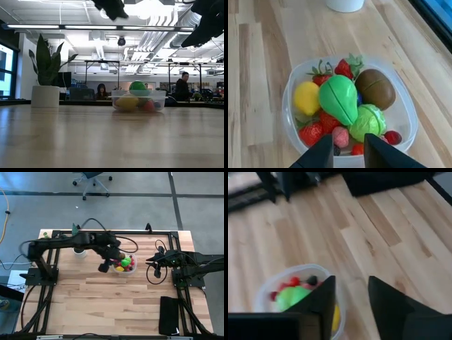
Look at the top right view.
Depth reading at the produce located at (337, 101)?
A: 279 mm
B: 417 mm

A: 279 mm

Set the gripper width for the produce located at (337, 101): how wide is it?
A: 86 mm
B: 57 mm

B: 57 mm

